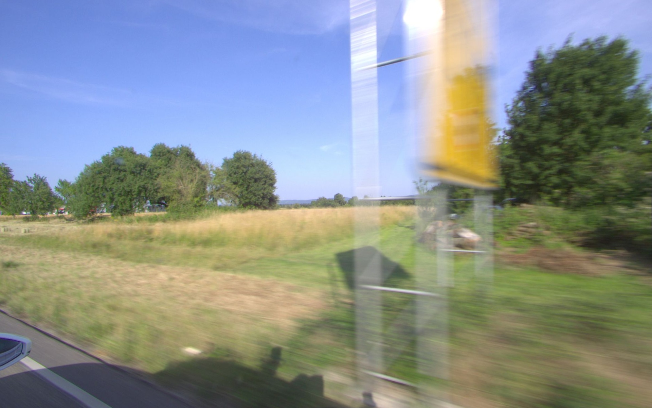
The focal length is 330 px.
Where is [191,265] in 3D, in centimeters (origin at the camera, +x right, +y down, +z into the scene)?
(-402, 156, 994)

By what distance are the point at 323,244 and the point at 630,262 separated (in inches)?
394

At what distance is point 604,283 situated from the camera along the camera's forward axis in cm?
702

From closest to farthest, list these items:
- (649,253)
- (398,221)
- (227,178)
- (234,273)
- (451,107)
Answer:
(451,107) → (234,273) → (649,253) → (398,221) → (227,178)

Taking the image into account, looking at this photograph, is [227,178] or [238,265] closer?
[238,265]

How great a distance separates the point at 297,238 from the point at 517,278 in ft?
24.7

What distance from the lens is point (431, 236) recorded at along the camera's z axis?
13118 mm

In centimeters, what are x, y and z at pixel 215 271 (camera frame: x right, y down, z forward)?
(-300, 158, 904)

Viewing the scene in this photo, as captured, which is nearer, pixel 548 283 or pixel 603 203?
pixel 548 283

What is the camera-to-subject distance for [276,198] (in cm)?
5178

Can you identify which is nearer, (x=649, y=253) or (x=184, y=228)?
(x=649, y=253)

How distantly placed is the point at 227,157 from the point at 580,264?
44.5 metres

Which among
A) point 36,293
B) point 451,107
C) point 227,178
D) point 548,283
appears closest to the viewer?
point 451,107

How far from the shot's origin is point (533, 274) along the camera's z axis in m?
7.94

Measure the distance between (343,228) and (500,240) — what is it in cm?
734

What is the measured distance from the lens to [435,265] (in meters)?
9.60

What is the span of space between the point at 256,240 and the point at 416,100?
35.8 ft

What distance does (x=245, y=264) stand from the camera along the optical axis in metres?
9.89

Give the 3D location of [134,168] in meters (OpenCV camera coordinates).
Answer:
(-24.77, -5.12, 42.95)

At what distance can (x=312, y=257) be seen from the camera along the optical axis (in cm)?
1108

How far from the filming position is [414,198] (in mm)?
2425

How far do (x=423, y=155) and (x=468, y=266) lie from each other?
7.93 meters

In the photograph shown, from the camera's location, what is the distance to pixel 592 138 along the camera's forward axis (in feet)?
49.1
